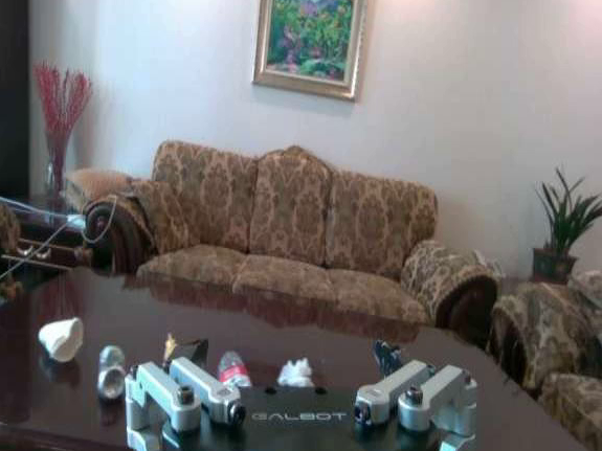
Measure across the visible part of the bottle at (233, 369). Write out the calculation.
True size: about 7.2 cm
Endpoints: (218, 369), (246, 369)
Apparent size = 246 - 218 = 28 px
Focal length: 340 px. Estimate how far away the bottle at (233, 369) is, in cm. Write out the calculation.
Depth = focal length * true size / apparent size = 340 * 7.2 / 28 = 87.4 cm
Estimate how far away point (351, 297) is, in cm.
186.5
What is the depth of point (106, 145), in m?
2.77
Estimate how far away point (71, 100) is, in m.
2.66
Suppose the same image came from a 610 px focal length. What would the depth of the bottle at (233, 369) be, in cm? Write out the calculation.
Depth = focal length * true size / apparent size = 610 * 7.2 / 28 = 156.9 cm
